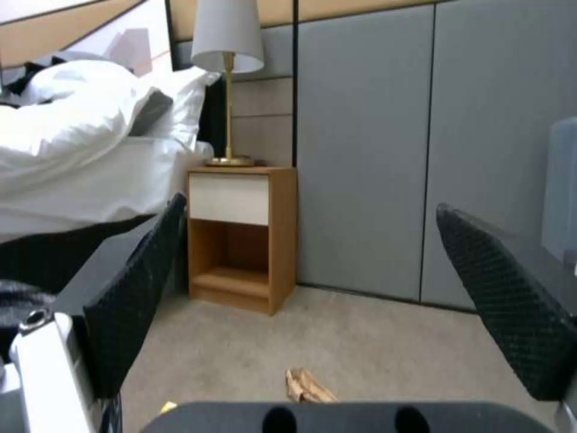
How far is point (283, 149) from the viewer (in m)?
1.357

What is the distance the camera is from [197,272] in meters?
1.279

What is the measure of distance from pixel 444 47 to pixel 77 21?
1.887 meters

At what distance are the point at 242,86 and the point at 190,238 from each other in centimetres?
58.8

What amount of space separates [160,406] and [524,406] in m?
0.876

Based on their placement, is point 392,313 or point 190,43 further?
point 190,43

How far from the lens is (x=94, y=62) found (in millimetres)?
1022

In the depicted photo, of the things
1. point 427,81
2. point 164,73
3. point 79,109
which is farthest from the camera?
point 164,73

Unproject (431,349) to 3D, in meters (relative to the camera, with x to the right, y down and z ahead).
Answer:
(0.449, 0.312, 0.907)

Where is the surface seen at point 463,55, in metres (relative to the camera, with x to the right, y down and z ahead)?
(0.650, -0.444, 1.068)

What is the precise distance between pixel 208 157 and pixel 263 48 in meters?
0.451

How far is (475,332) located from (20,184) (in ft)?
4.425

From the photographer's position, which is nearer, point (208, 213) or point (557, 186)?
point (557, 186)

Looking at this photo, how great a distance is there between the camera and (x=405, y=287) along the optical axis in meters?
1.221

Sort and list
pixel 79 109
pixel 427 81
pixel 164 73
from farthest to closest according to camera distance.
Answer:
pixel 164 73 → pixel 427 81 → pixel 79 109

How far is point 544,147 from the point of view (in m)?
1.006

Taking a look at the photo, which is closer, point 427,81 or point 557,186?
point 557,186

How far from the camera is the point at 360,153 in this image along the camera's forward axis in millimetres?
1238

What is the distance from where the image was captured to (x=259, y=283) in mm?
1214

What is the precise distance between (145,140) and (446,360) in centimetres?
111.9

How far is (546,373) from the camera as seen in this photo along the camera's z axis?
0.254ft

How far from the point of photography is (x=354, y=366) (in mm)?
832

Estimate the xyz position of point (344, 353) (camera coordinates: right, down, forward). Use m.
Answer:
(0.171, 0.314, 0.887)
